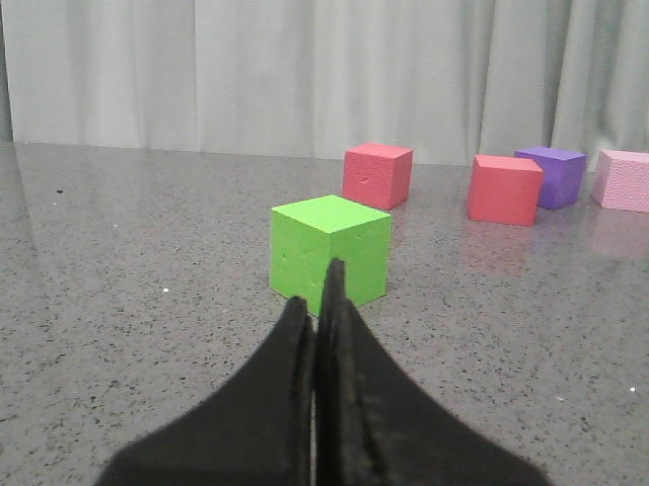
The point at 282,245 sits 34.1 cm from the camera.
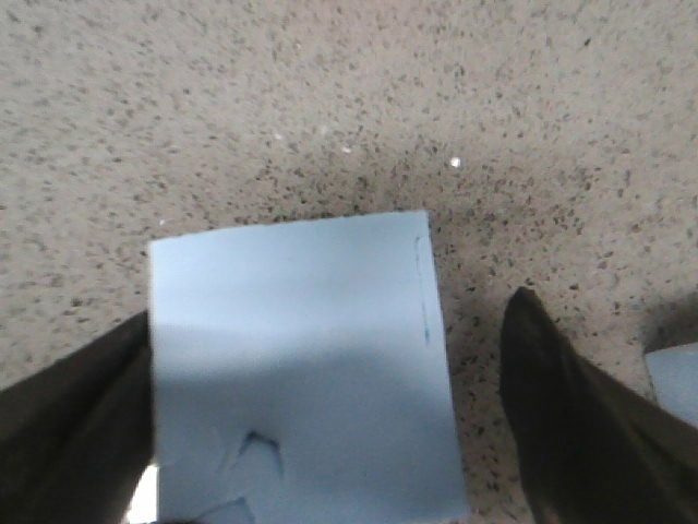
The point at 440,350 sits 10.7 cm from the camera.
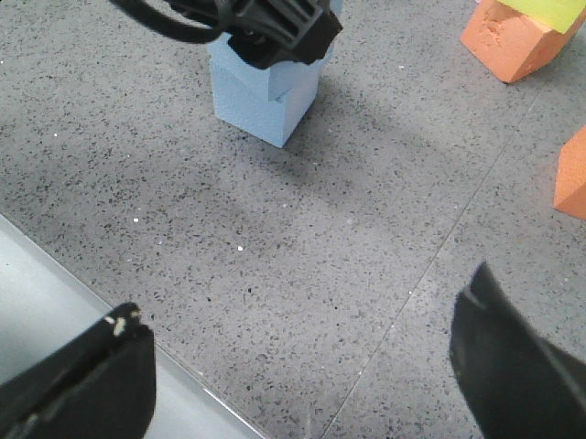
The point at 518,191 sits 34.5 cm from the camera.
